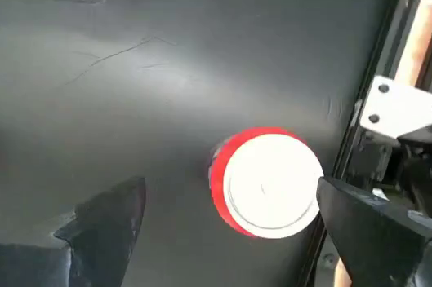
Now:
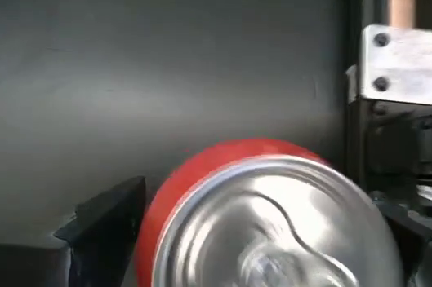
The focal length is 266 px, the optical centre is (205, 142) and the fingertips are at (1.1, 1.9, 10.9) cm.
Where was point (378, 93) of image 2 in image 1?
[369, 124]
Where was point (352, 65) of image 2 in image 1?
[360, 100]
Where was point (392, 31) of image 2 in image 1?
[392, 84]
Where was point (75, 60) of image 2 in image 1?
[173, 51]
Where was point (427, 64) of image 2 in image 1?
[408, 113]
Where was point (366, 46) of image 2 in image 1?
[371, 89]
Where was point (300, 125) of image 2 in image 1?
[313, 132]
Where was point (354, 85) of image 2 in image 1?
[357, 115]
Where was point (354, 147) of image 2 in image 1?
[344, 156]
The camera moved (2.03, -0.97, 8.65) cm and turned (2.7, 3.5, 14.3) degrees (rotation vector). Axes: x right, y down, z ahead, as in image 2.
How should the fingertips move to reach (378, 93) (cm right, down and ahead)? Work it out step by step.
Match in image 1: (369, 124)
Lens distortion: small
With the camera's turn undone = (369, 124) rotated by (-2.7, -3.5, -14.3) degrees = (339, 100)
Disparity in x = 339 − 378 = -39 px
Pixels from centre = 339 − 205 = 134 px
Depth = (focal length × move right − pixels from centre × move ahead) / disparity = (266 × 2.03 − 134 × 8.65) / (-39) = (539.98 − 1159.1) / (-39) = -619.12 / (-39) = 15.9 cm
Right of the camera ≈ 10.5 cm
Down from the camera ≈ -3.0 cm
From the fingertips = (right, down, depth) − fingertips = (10.5, -3.0, 15.9) − (1.1, 1.9, 10.9) = (9.4, -4.9, 5.0) cm
Between the fingers? no
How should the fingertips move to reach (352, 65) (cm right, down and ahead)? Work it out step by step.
Match in image 1: (360, 100)
Lens distortion: small
With the camera's turn undone = (360, 100) rotated by (-2.7, -3.5, -14.3) degrees = (325, 80)
Disparity in x = 325 − 352 = -27 px
Pixels from centre = 325 − 205 = 120 px
Depth = (focal length × move right − pixels from centre × move ahead) / disparity = (266 × 2.03 − 120 × 8.65) / (-27) = (539.98 − 1038) / (-27) = -498.02 / (-27) = 18.4 cm
Right of the camera = (x − centre x) × depth / focal length = (352 − 205) × 18.4 / 266 = 10.2 cm
Down from the camera = (y − centre y) × depth / focal length = (65 − 142) × 18.4 / 266 = -5.3 cm
From the fingertips = (right, down, depth) − fingertips = (10.2, -5.3, 18.4) − (1.1, 1.9, 10.9) = (9.1, -7.2, 7.5) cm
Between the fingers? no
